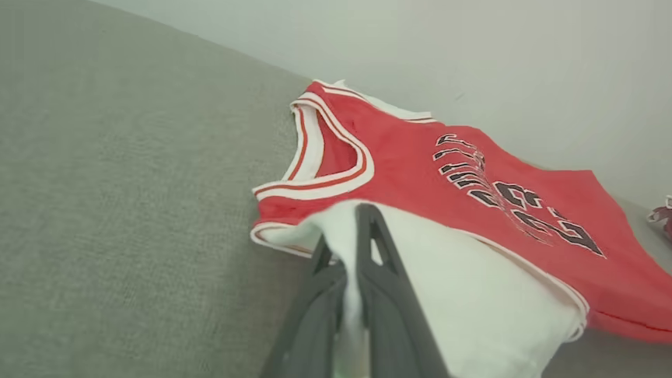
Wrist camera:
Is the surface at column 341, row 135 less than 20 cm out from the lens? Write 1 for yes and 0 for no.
0
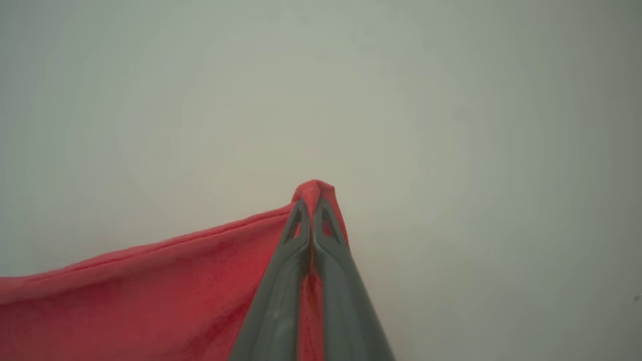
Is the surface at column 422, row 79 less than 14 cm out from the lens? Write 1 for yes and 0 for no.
0
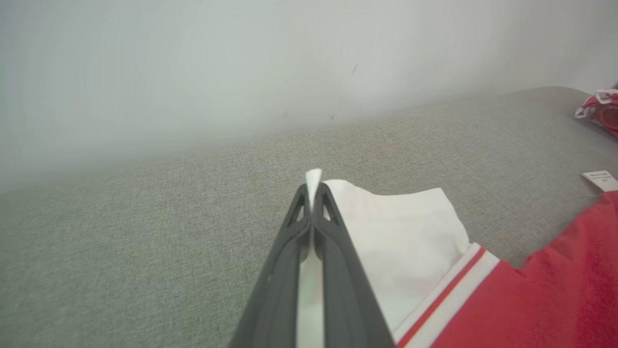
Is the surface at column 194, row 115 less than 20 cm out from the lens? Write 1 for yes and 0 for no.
0
